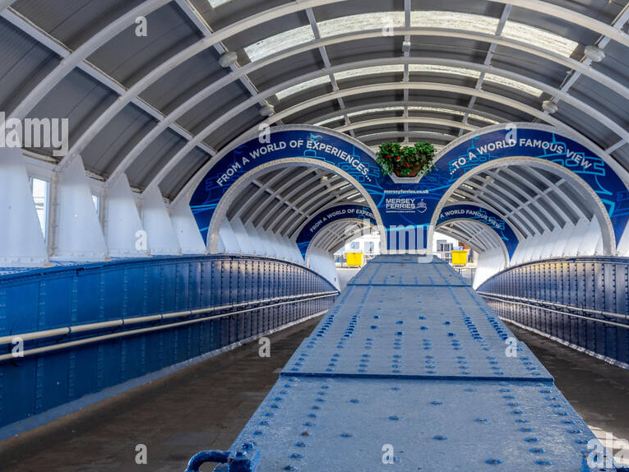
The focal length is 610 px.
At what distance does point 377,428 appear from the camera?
9.45 ft

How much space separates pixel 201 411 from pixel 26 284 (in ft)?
10.1

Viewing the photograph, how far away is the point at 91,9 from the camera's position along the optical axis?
1297cm

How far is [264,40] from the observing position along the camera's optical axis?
17.9 meters

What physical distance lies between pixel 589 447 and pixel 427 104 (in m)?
24.0

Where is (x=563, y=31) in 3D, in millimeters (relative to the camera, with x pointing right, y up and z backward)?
(6605, 5400, -15974)

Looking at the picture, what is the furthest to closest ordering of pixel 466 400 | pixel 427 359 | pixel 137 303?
pixel 137 303 > pixel 427 359 > pixel 466 400

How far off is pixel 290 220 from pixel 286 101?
16.3 meters

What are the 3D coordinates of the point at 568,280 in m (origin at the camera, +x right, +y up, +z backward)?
(7.47, -1.31, -17.26)

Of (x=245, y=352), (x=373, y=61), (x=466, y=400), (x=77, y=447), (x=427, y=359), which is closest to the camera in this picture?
(x=466, y=400)

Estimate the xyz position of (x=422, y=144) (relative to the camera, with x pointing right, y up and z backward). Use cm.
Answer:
(407, 341, -2293)

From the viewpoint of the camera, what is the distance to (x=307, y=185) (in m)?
34.3

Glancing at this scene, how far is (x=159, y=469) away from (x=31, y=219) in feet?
27.5

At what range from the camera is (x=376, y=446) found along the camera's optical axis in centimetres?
263

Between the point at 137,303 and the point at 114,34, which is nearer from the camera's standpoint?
the point at 137,303

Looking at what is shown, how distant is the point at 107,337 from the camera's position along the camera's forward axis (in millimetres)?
10149

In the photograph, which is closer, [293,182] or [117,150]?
[117,150]

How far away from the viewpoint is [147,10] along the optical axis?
13043 mm

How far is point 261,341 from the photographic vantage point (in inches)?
755

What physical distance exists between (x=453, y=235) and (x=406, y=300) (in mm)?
52550

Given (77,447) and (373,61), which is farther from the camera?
(373,61)

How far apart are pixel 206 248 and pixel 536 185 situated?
54.1 ft

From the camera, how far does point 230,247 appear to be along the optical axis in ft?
87.4
